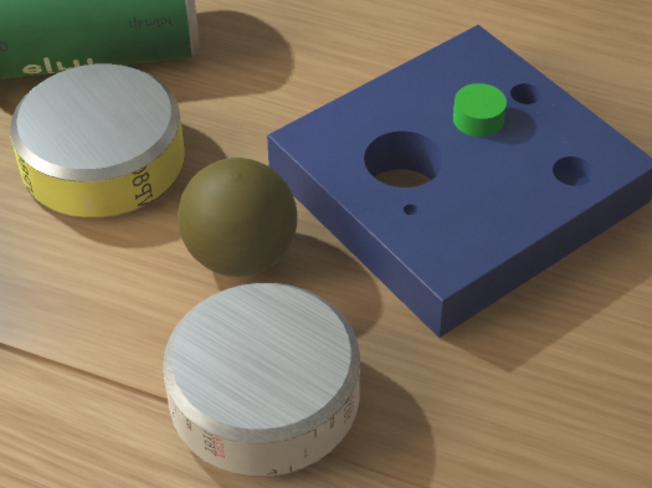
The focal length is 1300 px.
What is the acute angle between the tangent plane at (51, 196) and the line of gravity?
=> about 0°
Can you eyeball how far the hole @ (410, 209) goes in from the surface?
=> about 0.003 metres
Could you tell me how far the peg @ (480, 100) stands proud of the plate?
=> about 0.013 metres
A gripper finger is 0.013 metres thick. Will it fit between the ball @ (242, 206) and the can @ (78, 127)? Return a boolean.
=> true
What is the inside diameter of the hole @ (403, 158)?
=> about 0.040 metres
